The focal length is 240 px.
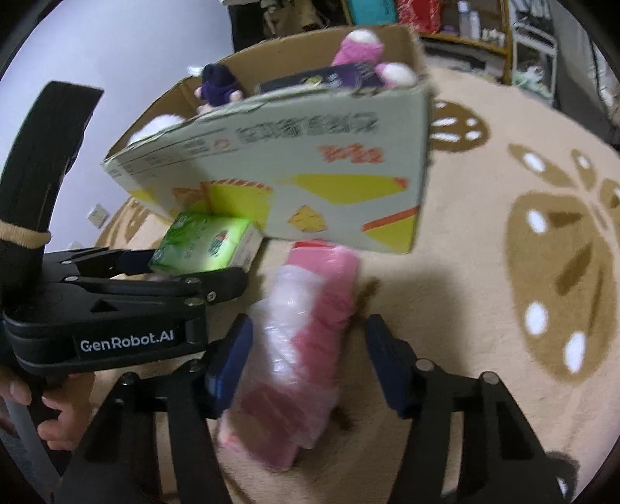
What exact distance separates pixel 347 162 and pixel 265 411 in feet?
0.353

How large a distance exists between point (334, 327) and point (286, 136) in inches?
3.37

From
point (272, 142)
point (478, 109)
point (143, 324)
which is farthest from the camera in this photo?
point (478, 109)

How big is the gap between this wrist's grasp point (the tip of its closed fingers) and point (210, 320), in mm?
69

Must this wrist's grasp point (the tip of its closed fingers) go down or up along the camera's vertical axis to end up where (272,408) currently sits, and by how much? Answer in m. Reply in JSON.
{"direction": "down", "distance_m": 0.029}

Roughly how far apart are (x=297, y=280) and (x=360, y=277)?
4.1 cm

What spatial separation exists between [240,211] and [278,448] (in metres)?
0.129

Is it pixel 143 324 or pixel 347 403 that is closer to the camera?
pixel 143 324

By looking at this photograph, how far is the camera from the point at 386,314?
122 mm

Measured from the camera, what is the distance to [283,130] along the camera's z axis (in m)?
0.076

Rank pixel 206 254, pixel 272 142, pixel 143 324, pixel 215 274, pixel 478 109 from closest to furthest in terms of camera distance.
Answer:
pixel 143 324 → pixel 272 142 → pixel 215 274 → pixel 206 254 → pixel 478 109

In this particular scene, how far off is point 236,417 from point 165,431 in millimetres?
84

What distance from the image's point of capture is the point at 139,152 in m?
0.100

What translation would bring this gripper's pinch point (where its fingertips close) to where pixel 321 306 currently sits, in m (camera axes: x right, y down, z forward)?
(0.005, -0.014, -0.019)

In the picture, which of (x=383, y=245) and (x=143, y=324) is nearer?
(x=143, y=324)

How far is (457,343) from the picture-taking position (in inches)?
3.99

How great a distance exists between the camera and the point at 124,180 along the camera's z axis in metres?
0.136

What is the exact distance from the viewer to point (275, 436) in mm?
82

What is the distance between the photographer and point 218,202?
0.136 m

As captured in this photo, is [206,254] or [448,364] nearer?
[448,364]

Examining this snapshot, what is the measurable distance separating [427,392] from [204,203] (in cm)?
15.3

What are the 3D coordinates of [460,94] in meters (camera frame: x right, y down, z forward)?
(0.196, -0.211, 0.207)

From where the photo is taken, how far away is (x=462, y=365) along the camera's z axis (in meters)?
0.095

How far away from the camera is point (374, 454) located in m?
0.084

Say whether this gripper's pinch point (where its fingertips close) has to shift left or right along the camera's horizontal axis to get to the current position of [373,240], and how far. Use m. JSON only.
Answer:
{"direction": "right", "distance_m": 0.035}

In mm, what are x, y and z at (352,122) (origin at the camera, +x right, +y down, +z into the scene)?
(14, -43, 66)

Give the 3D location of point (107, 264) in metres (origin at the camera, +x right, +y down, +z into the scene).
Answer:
(-0.128, 0.004, 0.112)
